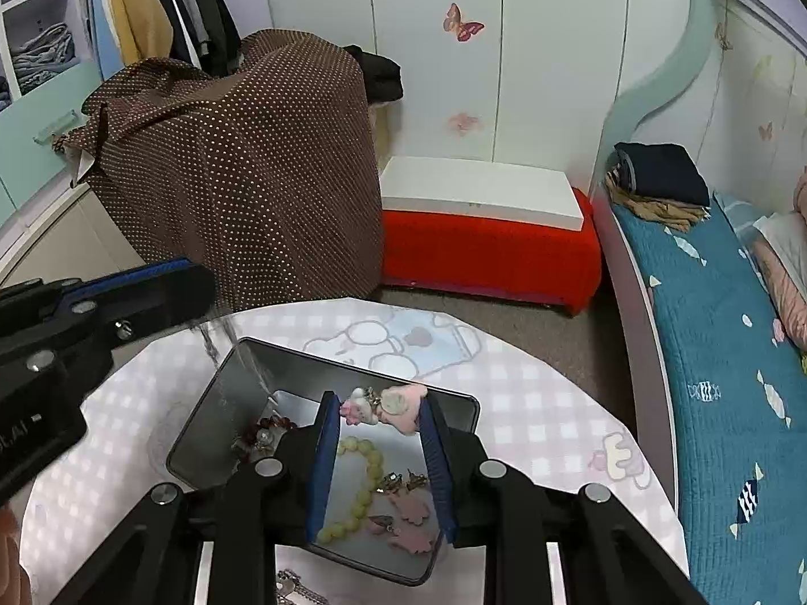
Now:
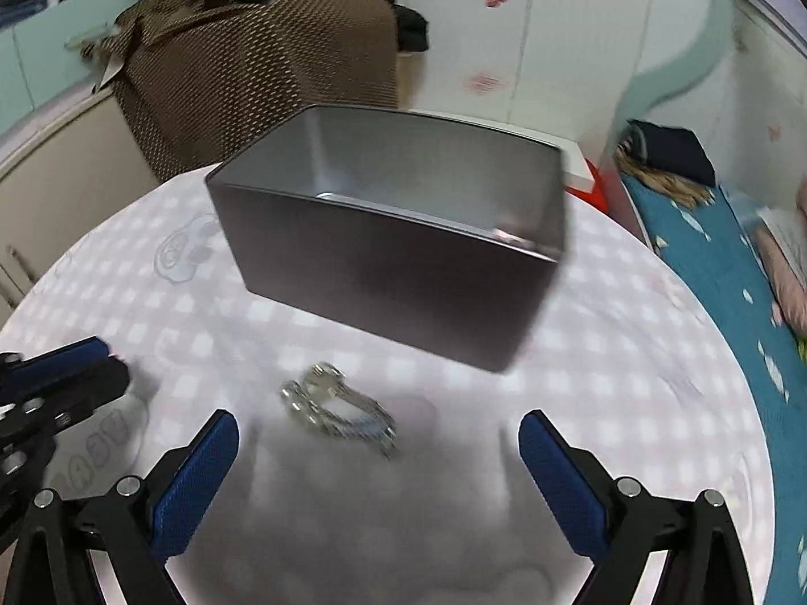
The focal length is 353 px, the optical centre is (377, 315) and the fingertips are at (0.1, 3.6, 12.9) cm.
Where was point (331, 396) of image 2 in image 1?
[292, 591]
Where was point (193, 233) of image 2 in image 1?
[172, 427]
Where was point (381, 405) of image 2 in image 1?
[327, 599]
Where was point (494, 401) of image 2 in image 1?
[409, 598]
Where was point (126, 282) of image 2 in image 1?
[128, 469]
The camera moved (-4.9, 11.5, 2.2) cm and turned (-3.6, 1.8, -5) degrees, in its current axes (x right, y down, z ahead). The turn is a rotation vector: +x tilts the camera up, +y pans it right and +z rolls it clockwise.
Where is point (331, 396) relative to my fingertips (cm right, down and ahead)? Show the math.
Match in image 1: (292, 591)
Lens distortion: too large to triangulate
Depth by eye ≈ 14.1 cm
Right of the camera = (x − centre x) × depth ÷ focal length = (331 − 377) × 14.1 ÷ 353 = -1.8 cm
Down from the camera = (y − centre y) × depth ÷ focal length = (396 − 315) × 14.1 ÷ 353 = 3.2 cm
Offset = (right, down, depth) − fingertips = (-1.8, 3.2, 14.1) − (0.1, 3.6, 12.9) = (-1.9, -0.4, 1.2) cm
Between the fingers? maybe
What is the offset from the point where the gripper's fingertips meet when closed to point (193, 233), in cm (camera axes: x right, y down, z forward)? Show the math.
Match in image 1: (172, 427)
Lens distortion: too large to triangulate
Depth by eye ≈ 21.2 cm
Right of the camera ≈ -12.5 cm
Down from the camera ≈ -5.5 cm
Offset = (right, down, depth) − fingertips = (-12.5, -5.5, 21.2) − (0.1, 3.6, 12.9) = (-12.6, -9.1, 8.3) cm
Between the fingers? no
